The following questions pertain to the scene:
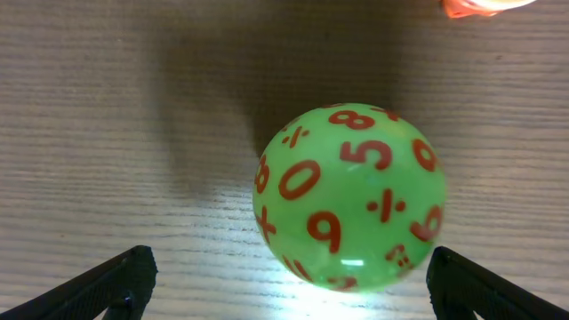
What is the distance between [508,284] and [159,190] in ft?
0.449

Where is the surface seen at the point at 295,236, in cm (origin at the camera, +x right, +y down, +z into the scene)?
(0.2, 2.1, 8.0)

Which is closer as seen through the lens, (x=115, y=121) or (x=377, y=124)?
(x=377, y=124)

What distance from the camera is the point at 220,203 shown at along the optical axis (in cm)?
14.2

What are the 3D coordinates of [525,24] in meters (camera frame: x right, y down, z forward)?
(0.104, -0.059, 0.124)

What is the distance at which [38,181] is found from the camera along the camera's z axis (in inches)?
5.49

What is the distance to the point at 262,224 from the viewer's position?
0.297 feet

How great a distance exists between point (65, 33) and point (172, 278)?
12.6 cm

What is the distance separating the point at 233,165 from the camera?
0.138m

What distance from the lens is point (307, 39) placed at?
12.5 cm

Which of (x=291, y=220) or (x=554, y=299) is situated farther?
(x=554, y=299)

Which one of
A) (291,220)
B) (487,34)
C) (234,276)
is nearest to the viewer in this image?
(291,220)

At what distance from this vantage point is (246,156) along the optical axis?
13.7cm

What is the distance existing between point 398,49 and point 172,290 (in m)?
0.164

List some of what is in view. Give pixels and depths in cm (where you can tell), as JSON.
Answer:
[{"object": "orange ball", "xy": [481, 6]}, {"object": "green ball", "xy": [349, 197], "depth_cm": 7.5}]

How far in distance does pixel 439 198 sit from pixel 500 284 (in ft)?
0.080

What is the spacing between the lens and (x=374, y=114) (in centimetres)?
8.8

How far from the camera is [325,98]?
131 mm
